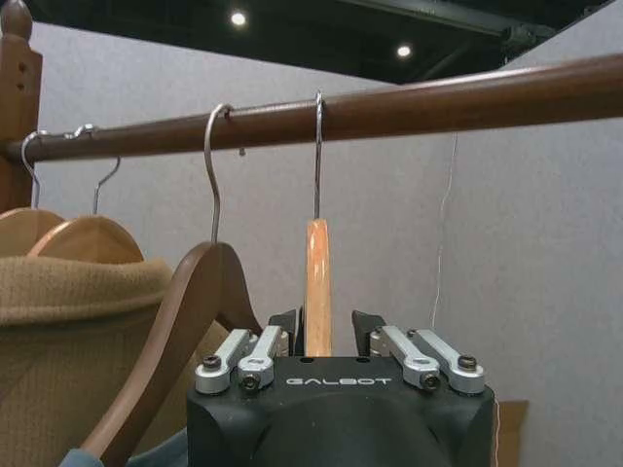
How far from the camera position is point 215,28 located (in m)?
4.807

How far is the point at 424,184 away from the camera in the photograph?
6.733 ft

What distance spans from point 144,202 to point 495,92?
69.33 inches

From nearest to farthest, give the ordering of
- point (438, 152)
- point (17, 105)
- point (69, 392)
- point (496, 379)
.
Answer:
point (69, 392) < point (17, 105) < point (496, 379) < point (438, 152)

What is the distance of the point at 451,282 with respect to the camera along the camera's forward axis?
2003mm

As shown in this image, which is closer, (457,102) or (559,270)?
(457,102)

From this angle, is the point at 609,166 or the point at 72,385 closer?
the point at 72,385

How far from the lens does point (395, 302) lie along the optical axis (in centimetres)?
201.6

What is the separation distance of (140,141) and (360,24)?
4.913 meters

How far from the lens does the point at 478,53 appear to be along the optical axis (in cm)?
456.6

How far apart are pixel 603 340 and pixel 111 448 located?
60.49 inches

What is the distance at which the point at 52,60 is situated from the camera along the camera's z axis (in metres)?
1.593

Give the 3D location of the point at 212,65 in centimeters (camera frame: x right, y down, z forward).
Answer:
(-44.3, -79.7, 178.1)

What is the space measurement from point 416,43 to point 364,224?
12.268ft

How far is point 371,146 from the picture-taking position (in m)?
1.969

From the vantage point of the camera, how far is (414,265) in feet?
6.698

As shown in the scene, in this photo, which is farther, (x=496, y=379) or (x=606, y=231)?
(x=496, y=379)

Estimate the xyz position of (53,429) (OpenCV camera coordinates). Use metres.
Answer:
(-0.168, 0.128, 0.250)

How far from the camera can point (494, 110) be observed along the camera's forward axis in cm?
16.7

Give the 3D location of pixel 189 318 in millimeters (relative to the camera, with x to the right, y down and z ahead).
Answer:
(-63, 45, 204)

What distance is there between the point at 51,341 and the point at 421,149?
6.646ft

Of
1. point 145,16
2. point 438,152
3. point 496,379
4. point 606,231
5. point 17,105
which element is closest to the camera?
point 17,105

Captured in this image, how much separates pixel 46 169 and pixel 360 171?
1.406 meters
